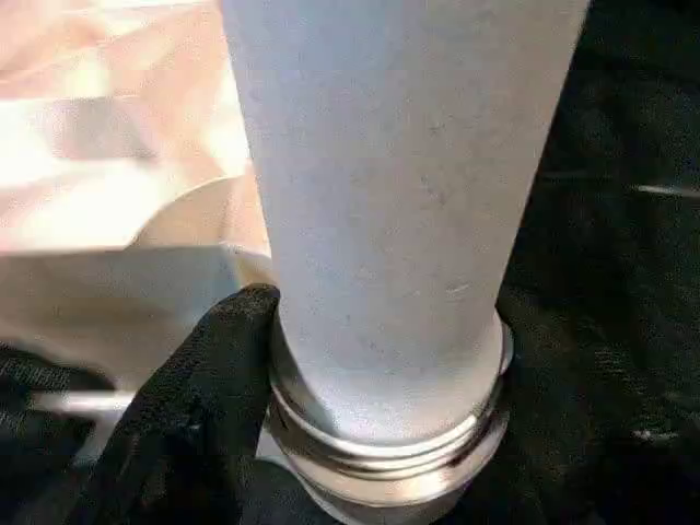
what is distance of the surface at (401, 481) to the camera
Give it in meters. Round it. Approximately 0.08 meters.
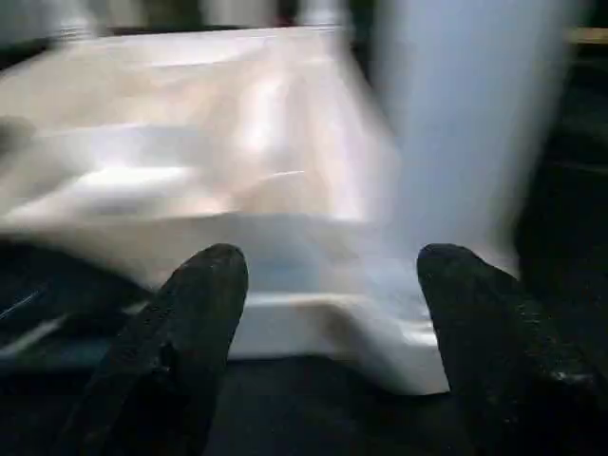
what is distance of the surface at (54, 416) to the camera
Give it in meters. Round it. Approximately 0.17 meters.
